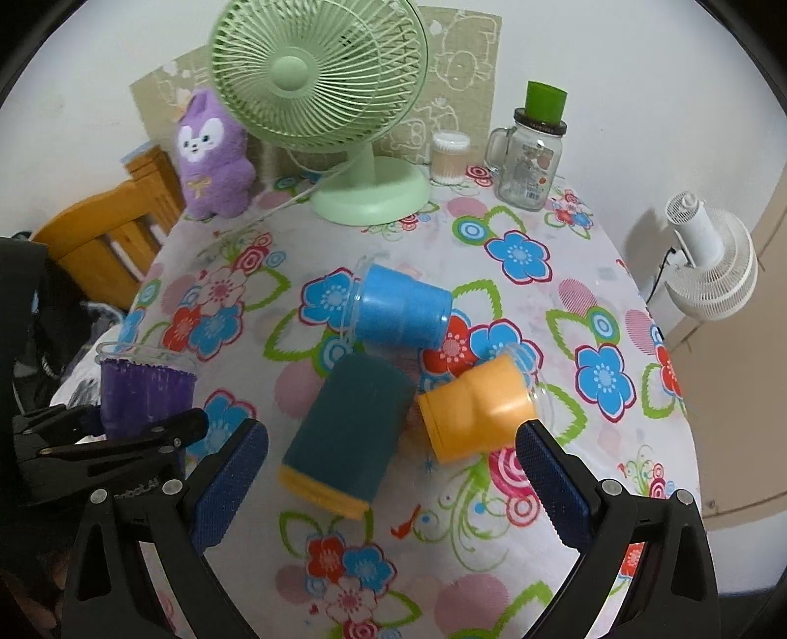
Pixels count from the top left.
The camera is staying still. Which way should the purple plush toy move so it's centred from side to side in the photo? right
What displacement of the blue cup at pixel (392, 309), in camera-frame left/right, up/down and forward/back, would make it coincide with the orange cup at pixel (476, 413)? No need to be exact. 0.05 metres to the right, 0.07 metres down, 0.05 metres back
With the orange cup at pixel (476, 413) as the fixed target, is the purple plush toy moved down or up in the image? down
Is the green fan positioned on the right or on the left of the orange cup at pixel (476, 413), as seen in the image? left
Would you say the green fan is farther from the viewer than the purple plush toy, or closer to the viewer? closer
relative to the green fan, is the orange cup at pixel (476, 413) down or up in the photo down
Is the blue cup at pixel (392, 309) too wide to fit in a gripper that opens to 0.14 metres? no
